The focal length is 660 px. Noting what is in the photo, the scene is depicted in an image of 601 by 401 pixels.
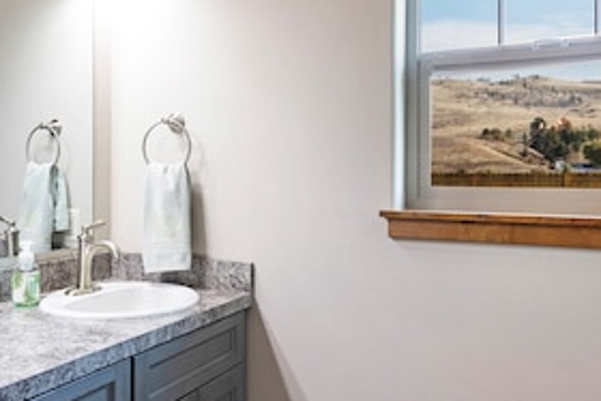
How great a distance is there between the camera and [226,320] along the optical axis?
1.95 metres

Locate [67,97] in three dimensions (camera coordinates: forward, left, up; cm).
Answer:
(209, 77, 34)

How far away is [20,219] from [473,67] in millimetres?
1395

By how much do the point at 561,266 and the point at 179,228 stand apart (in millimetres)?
1037

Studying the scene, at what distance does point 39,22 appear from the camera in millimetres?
1985

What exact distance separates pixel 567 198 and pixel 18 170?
1.54 m

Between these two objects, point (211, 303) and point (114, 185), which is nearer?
point (211, 303)

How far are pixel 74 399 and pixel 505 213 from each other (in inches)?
46.5

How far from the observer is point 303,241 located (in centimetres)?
201

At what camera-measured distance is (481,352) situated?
1.86 meters

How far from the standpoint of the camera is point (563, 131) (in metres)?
1.88

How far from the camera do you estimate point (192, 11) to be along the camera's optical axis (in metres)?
2.10

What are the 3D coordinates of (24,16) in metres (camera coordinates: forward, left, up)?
(1.92, 0.86, 0.57)

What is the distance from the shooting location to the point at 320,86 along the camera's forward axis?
196 centimetres

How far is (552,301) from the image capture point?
179 cm

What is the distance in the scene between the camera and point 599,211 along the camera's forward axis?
6.02 ft

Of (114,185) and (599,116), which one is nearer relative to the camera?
(599,116)

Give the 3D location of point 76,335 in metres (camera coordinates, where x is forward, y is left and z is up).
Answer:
(1.49, 0.52, -0.32)

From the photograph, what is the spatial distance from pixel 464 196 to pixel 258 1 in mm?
829

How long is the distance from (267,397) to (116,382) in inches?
28.1

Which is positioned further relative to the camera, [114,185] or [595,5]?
[114,185]
